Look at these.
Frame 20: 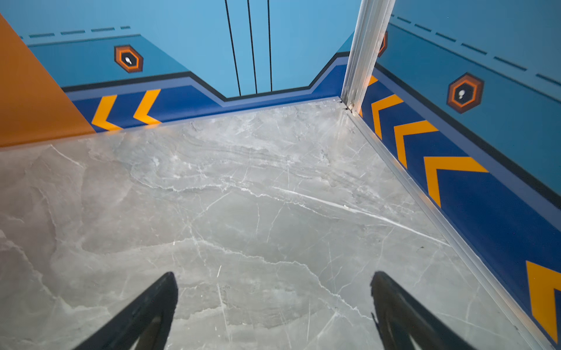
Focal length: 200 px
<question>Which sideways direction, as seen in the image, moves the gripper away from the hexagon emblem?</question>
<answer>left</answer>
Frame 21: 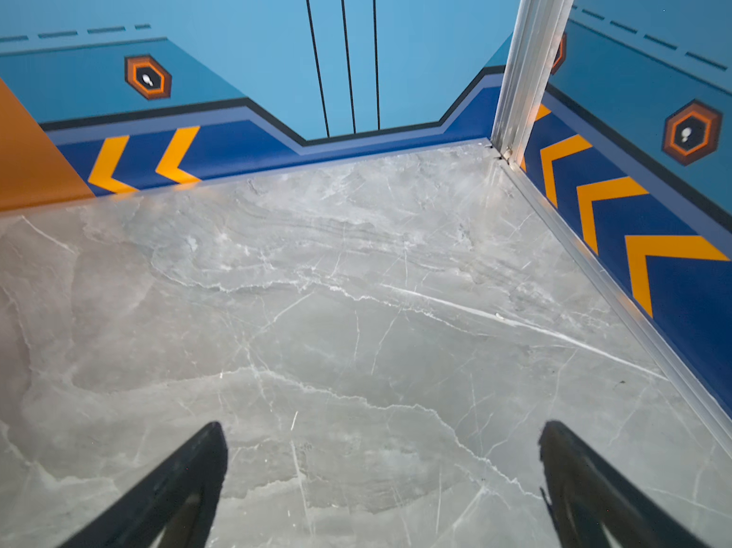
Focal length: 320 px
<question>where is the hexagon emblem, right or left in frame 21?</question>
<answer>right</answer>
